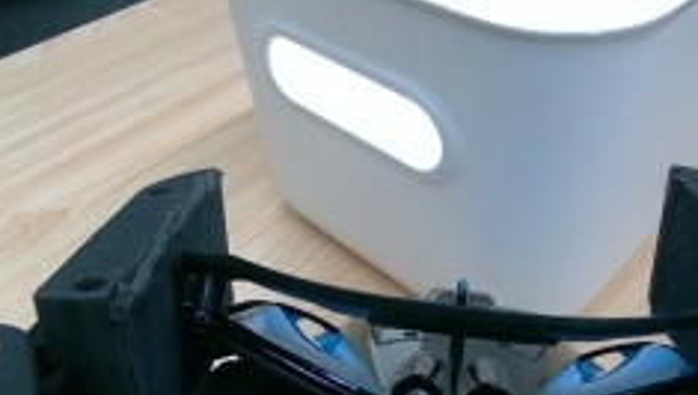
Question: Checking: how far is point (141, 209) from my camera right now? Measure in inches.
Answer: 3.7 in

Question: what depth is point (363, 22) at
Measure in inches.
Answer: 7.6 in

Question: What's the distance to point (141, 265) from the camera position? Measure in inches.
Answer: 3.2 in

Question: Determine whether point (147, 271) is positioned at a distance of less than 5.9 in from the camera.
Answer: Yes

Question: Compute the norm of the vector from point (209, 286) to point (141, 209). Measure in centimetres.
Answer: 1.5 cm

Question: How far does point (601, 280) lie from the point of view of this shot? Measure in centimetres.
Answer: 25.6 cm

